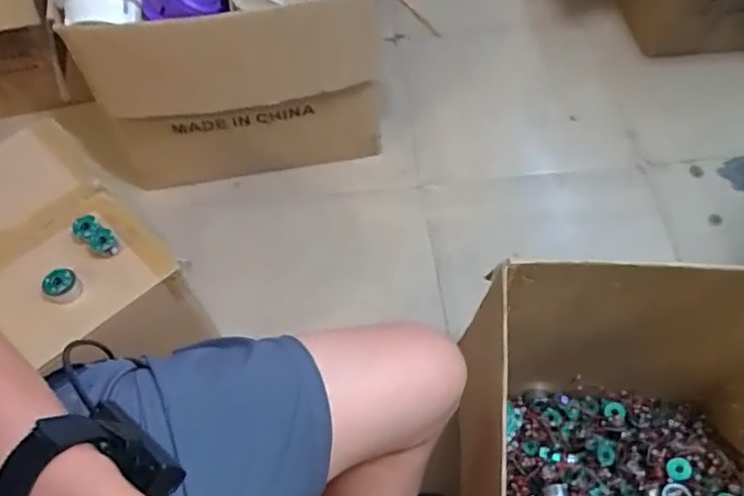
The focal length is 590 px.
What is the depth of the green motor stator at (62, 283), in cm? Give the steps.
Endpoints: (40, 286), (82, 286)
Actual size ~ 5.0 cm
Apparent size = 82 - 40 = 42 px
Depth = focal length * actual size / apparent size = 590 * 5.0 / 42 = 70.2 cm
